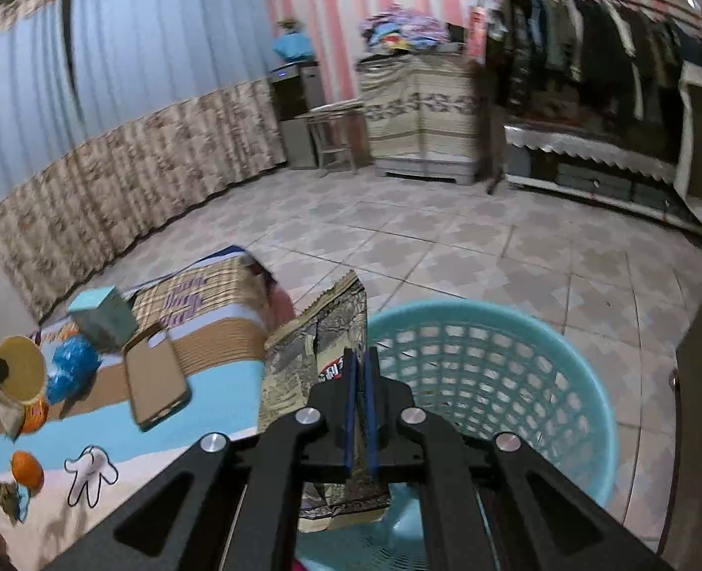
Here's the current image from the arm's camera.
What's the distance to the printed wrapper from the camera position (cm)? Digits only. 16
What's the camera depth reading for the teal basket seen at [581, 398] (cm)? Digits only. 18
Estimate the real-world distance between the point at [472, 240] and the point at [260, 39]. In cm, please. Digits only. 275
